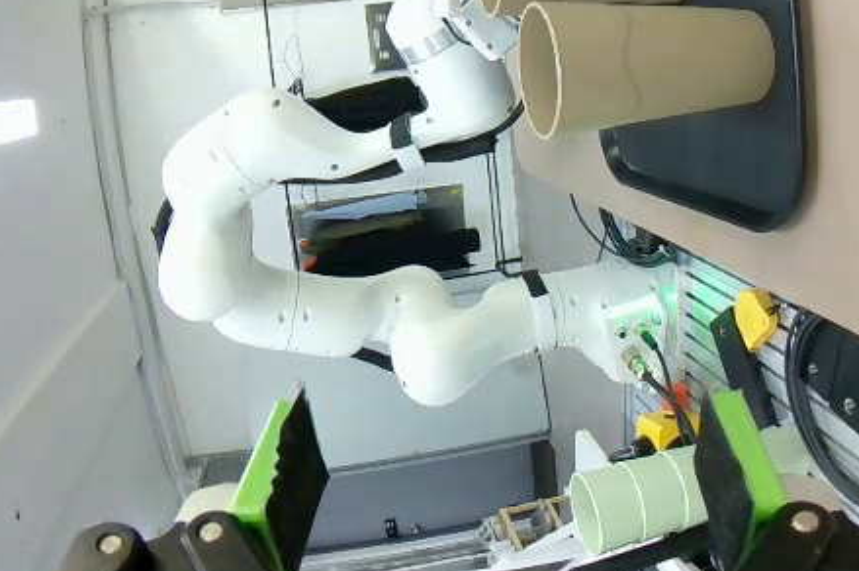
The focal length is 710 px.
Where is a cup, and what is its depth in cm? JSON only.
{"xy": [599, 65], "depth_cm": 40.3}
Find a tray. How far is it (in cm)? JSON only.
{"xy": [730, 165], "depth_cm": 52.3}
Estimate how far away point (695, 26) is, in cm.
42.9
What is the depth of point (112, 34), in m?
3.91
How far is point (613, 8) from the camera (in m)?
0.42
